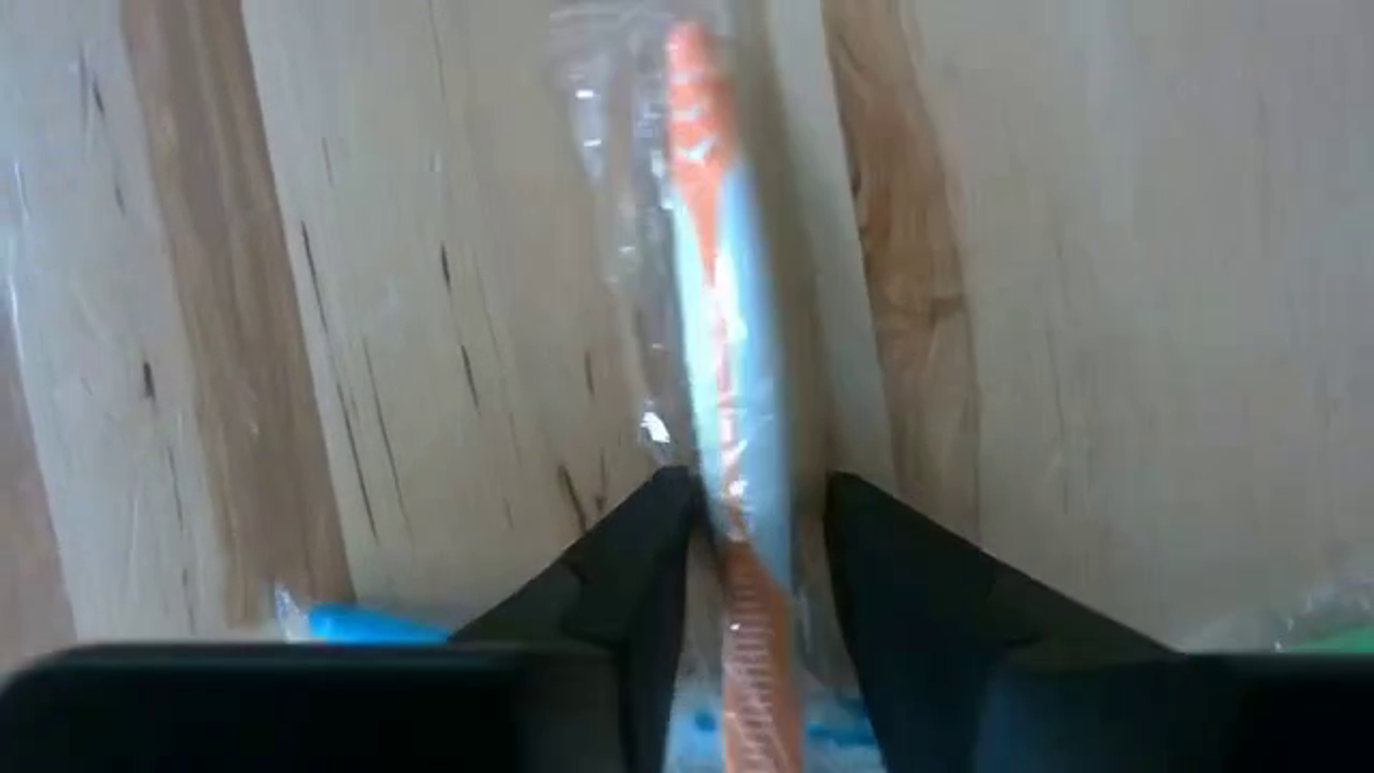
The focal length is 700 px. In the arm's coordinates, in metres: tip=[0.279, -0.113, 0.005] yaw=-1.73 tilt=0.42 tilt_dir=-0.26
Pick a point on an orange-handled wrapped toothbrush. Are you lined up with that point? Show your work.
Orange-handled wrapped toothbrush: pixel (709, 368)
Where the gripper would land: (755, 513)
Gap right in the picture ≈ -0.008 m
Gap up in the picture ≈ 0.021 m
Picture right, in the arm's axes = (cos(yaw), sin(yaw)) = (cos(-1.73), sin(-1.73)) = (-0.159, -0.987)
Picture up, in the arm's axes = (-sin(yaw), cos(yaw)) = (0.987, -0.159)
Move = gap right × picture right + gap up × picture up = -0.008 × (-0.159, -0.987) + 0.021 × (0.987, -0.159) = (0.022, 0.005) m
New position = tip + move = (0.279, -0.113) + (0.022, 0.005) = (0.301, -0.108) m
Distance to move = √(0.022² + 0.005²) = 0.023 m
Lined up (within 0.02 m)? 0.023 ≥ 0.02, so no
